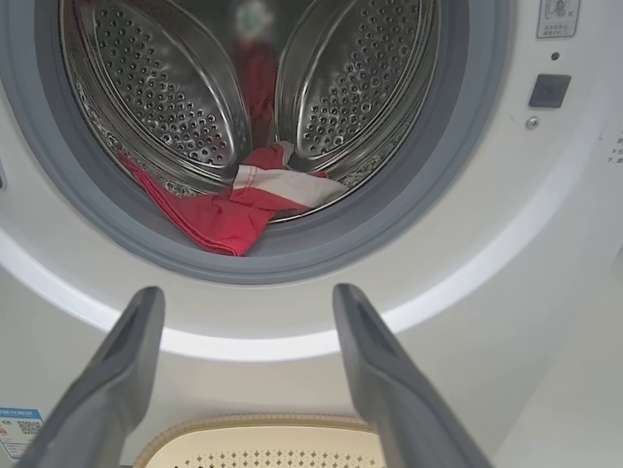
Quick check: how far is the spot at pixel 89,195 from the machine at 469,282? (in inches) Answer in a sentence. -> The spot at pixel 89,195 and the machine at 469,282 sit about 13.2 inches from each other.
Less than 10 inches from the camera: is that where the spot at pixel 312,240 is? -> no
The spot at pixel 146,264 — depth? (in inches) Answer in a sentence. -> In this image, the depth of the spot at pixel 146,264 is roughly 14.9 inches.
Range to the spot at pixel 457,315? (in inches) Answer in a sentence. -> The camera's distance to the spot at pixel 457,315 comes out to 16.6 inches.
